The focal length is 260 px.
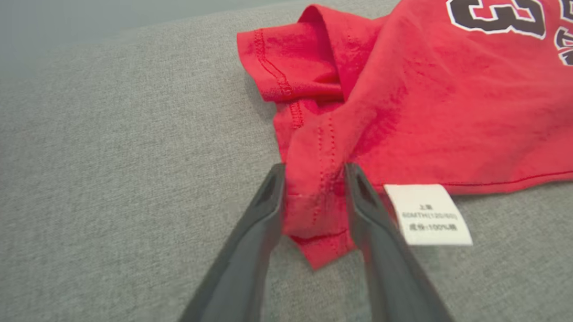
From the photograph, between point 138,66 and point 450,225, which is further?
point 138,66

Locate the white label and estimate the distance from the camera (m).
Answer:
(428,214), 0.099 m

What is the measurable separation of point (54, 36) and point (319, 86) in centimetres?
60.5

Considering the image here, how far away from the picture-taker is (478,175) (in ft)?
0.41

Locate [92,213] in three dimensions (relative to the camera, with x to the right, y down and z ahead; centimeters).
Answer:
(-9.9, 2.7, 13.4)

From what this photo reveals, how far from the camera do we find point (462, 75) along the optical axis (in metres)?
0.16

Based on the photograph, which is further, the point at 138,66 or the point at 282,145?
the point at 138,66

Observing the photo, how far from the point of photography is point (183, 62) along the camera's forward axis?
0.684 ft

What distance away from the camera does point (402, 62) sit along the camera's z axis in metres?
0.15

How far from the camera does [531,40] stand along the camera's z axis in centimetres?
17.3

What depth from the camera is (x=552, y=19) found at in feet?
0.59

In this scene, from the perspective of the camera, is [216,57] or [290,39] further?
[216,57]

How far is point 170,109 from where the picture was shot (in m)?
0.17

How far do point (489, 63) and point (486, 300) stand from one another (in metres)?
0.15

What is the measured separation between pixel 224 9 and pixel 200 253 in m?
0.56

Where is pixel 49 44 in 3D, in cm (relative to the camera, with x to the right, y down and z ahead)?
(-45.8, -22.5, 49.7)

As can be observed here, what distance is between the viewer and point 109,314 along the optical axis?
0.354 ft

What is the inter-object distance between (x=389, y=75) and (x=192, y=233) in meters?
0.13
